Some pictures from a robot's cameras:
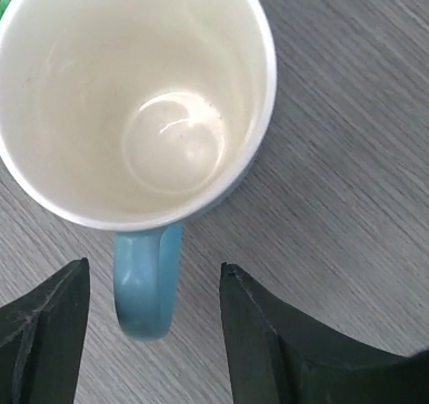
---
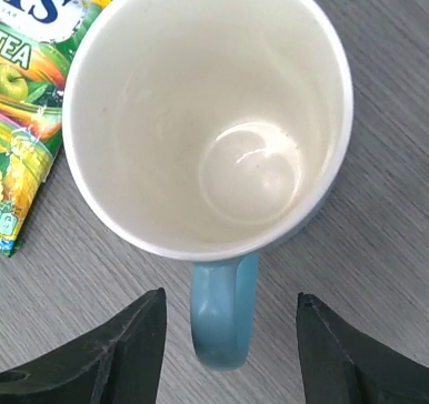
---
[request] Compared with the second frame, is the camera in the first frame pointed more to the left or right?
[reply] right
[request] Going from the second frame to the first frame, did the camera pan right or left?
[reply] right
